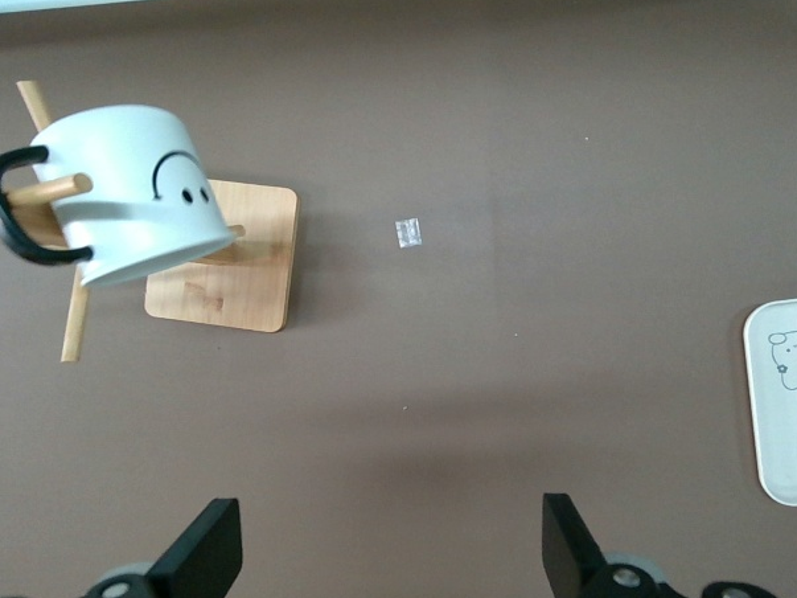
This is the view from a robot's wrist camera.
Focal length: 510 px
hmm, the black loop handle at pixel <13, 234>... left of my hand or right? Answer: left
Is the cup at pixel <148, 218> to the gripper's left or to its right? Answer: left
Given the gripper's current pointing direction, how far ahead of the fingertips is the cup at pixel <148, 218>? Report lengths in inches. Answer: 5.7
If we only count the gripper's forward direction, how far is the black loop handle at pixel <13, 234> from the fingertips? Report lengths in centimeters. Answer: 10.4
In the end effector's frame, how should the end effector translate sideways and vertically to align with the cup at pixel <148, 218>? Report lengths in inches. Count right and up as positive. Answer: -6.1, 4.2
